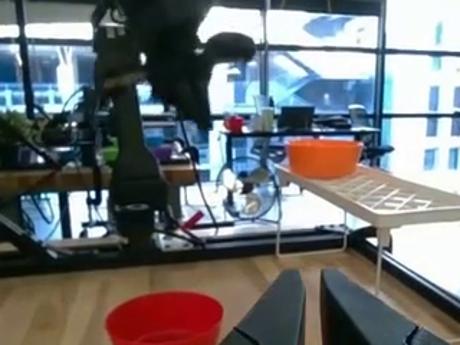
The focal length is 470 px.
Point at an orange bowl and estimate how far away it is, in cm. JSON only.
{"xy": [322, 158], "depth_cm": 65.2}
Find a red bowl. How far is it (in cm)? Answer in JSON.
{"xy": [166, 324], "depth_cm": 51.4}
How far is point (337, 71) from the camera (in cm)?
420.6
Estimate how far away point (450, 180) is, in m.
4.342
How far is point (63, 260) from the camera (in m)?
0.714
